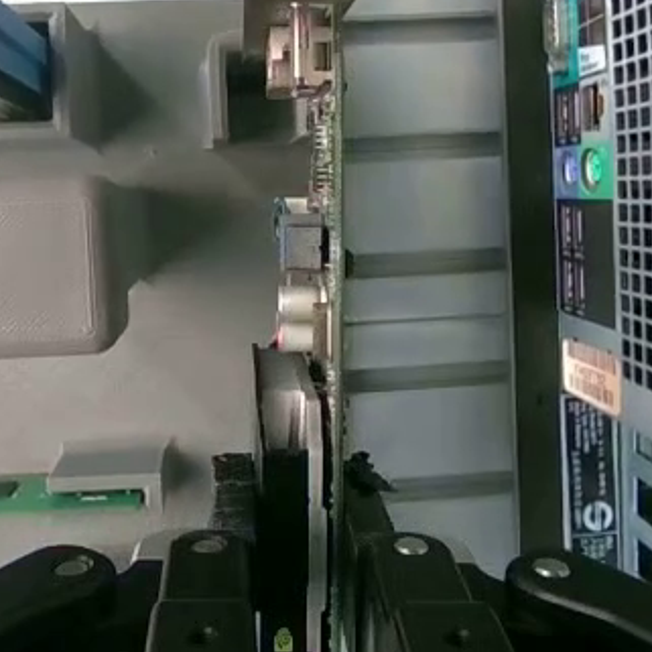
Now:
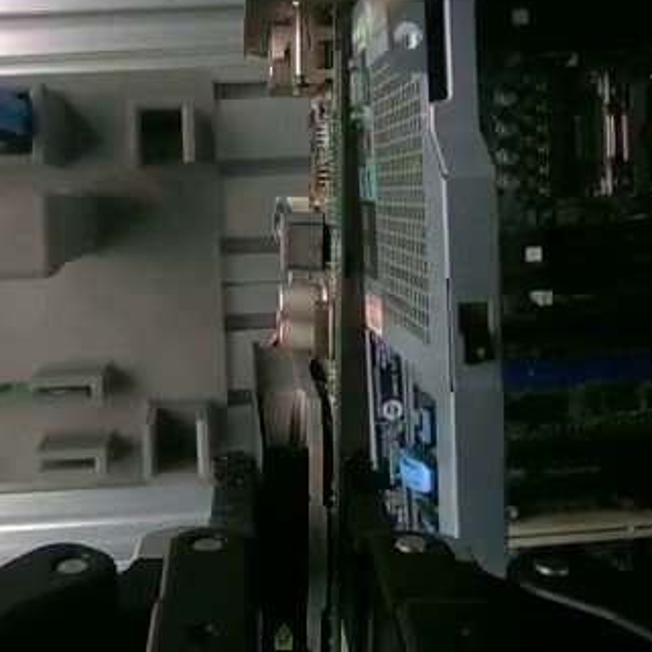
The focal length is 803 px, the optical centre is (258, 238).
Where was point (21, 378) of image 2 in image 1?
[34, 468]
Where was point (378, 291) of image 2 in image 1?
[613, 343]
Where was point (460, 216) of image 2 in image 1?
out of view
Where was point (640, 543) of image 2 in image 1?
out of view
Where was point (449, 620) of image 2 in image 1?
on the gripper
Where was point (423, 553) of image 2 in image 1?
on the gripper
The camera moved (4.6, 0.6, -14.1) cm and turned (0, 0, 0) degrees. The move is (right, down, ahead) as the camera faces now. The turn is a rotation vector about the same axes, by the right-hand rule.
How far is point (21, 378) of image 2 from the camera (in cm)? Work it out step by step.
In image 1: (34, 468)
Lens distortion: small
Without the rotation = (34, 468) rotated by (0, 0, 0) degrees = (34, 468)
Shift in y = 468 - 378 = 90 px
Pixels from centre = 468 - 238 = 230 px
Depth = (focal length × move down - pixels from centre × move ahead) / shift = (803 × 0.6 - 230 × (-14.1)) / 90 = (481.8 - (-3243)) / 90 = 3724.8 / 90 = 41.4 cm
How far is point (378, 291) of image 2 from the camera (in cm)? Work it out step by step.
In image 1: (613, 343)
Lens distortion: small
Without the rotation = (613, 343) rotated by (0, 0, 0) degrees = (613, 343)
Shift in x = 613 - 378 = 235 px
Pixels from centre = 613 - 258 = 355 px
Depth = (focal length × move right - pixels from centre × move ahead) / shift = (803 × 4.6 - 355 × (-14.1)) / 235 = (3693.8 - (-5005.5)) / 235 = 8699.3 / 235 = 37.0 cm
